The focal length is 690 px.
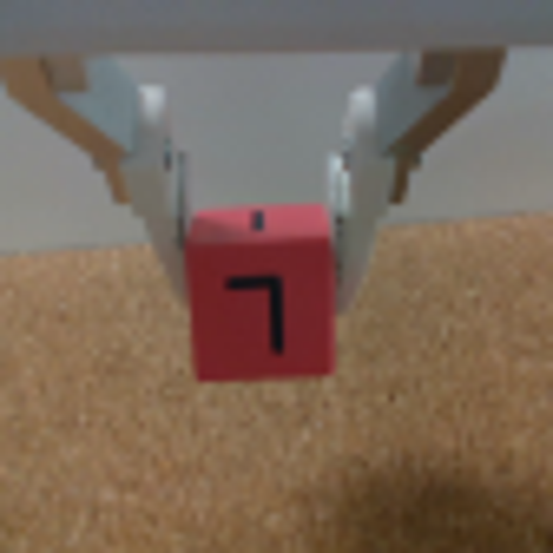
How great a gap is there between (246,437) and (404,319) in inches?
3.79

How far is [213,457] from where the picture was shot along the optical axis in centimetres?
24.7

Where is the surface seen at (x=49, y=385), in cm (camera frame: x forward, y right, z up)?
(29.2, -9.8, -4.5)

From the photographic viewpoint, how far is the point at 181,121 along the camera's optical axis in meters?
0.366

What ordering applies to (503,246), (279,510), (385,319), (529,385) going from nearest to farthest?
1. (279,510)
2. (529,385)
3. (385,319)
4. (503,246)

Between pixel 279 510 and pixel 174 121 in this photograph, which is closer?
pixel 279 510

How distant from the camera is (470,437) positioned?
0.244 m

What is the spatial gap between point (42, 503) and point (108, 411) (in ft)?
0.152

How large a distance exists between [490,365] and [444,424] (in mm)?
40

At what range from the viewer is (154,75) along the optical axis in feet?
1.161

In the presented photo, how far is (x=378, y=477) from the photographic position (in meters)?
0.232

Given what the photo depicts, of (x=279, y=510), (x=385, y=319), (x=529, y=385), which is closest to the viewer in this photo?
(x=279, y=510)

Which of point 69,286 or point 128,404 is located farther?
point 69,286

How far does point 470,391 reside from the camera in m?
0.264

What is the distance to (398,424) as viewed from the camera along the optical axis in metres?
0.253

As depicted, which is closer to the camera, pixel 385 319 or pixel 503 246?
pixel 385 319

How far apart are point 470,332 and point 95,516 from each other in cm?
16.6

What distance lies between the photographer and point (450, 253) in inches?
13.99

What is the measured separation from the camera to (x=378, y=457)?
0.240m

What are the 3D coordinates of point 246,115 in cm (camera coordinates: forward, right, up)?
(36.4, -1.9, 8.5)

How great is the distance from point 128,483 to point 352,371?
0.318 feet

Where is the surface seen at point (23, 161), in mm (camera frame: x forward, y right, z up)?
(373, -139, 62)

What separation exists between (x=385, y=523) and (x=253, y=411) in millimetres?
70
